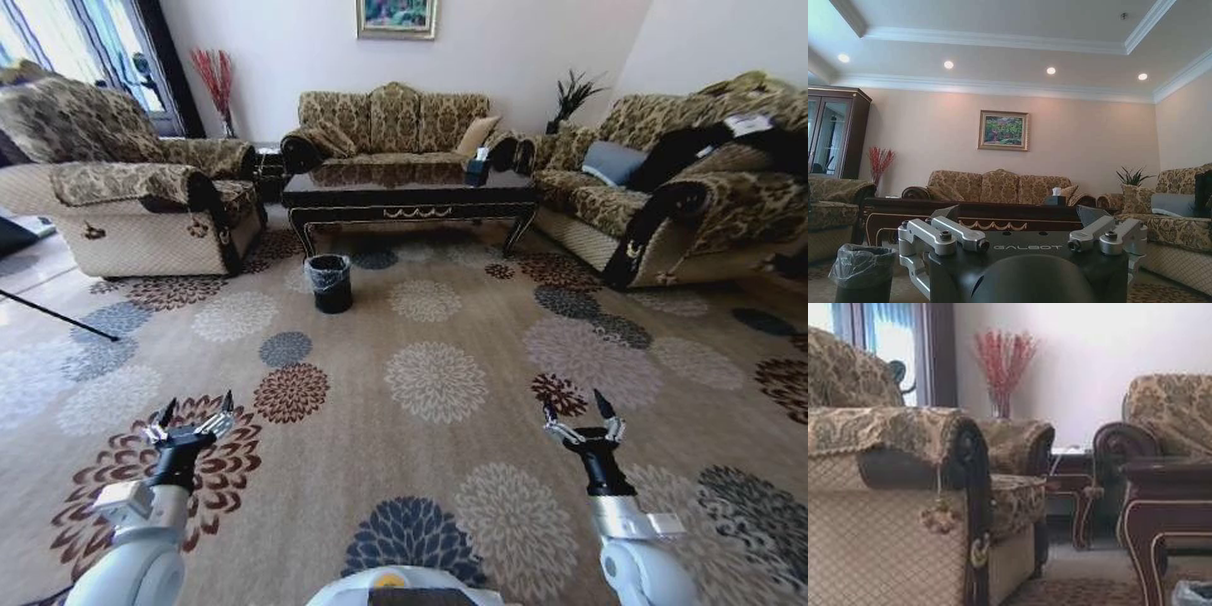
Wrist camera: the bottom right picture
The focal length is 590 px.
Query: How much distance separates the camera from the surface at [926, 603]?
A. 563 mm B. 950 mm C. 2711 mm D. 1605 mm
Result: D.
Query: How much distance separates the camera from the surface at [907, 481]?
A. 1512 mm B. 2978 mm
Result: A.
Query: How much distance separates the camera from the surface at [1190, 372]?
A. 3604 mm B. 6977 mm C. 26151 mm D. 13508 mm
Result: A.
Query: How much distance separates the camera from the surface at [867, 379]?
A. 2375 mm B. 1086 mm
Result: A.
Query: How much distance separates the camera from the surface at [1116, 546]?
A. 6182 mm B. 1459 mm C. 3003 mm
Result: C.
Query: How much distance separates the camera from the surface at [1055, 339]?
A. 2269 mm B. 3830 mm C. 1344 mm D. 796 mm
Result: B.
